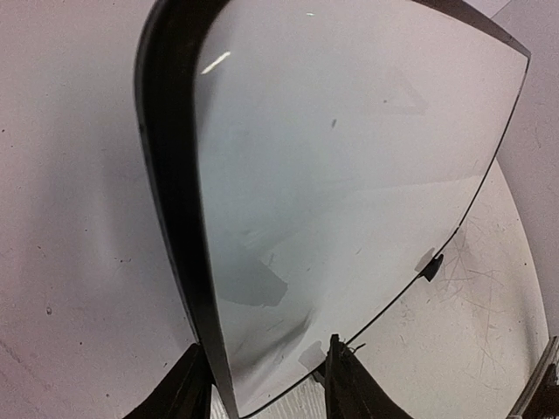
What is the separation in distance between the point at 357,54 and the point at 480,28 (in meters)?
0.070

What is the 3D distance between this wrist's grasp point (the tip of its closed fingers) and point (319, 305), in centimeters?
2.4

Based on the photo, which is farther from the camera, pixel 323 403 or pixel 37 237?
pixel 323 403

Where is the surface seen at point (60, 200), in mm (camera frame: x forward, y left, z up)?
(174, 150, 3)

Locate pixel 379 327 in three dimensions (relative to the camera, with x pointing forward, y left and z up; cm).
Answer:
(24.1, -9.7, -11.2)

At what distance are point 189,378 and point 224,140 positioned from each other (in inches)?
2.39

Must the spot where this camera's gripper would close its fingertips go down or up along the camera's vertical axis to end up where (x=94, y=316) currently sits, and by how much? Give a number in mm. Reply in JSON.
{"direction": "down", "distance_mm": 20}

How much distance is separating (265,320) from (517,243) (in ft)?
1.985

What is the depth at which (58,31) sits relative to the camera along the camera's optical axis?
22.0cm

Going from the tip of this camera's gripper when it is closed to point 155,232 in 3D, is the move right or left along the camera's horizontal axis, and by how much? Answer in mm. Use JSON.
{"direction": "left", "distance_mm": 82}

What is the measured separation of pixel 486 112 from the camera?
0.395 ft

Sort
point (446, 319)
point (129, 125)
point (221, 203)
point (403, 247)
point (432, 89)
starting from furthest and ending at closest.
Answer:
1. point (446, 319)
2. point (129, 125)
3. point (403, 247)
4. point (432, 89)
5. point (221, 203)

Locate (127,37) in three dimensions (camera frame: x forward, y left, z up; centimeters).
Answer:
(25.1, 15.1, 17.4)

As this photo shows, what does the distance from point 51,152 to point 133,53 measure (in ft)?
0.429

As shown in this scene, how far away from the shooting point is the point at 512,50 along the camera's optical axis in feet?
0.357

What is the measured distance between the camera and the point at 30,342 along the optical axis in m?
0.131

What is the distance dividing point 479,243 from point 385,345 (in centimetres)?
25.2

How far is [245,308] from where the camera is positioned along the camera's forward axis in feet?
0.212

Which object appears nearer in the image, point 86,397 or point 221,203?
point 221,203

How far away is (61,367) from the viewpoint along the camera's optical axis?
0.135 meters

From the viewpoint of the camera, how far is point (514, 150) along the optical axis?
0.510 m

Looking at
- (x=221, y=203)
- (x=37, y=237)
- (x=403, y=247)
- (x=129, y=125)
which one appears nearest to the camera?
(x=221, y=203)

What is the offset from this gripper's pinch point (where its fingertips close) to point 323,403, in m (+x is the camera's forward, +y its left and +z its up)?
(0.100, -0.040, -0.103)

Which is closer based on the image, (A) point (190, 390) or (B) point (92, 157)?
(A) point (190, 390)

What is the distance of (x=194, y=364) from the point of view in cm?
6.9

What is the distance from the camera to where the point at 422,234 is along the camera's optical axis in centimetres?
14.9
